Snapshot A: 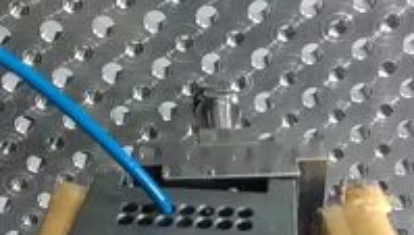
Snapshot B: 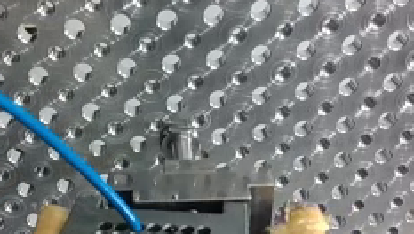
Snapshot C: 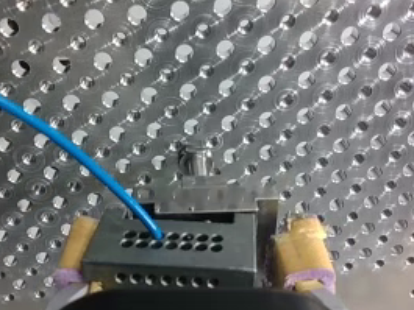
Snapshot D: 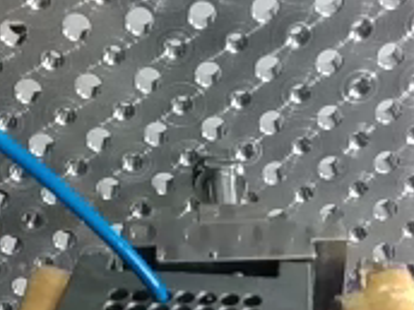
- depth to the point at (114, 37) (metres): 0.234
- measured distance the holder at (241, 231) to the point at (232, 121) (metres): 0.127
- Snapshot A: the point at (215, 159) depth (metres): 0.125
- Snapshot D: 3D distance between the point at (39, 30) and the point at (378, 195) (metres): 0.132
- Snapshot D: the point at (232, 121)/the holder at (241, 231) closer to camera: holder at (241, 231)
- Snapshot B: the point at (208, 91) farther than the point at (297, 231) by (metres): 0.128
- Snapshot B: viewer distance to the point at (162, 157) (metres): 0.262
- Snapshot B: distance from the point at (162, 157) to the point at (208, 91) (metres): 0.041
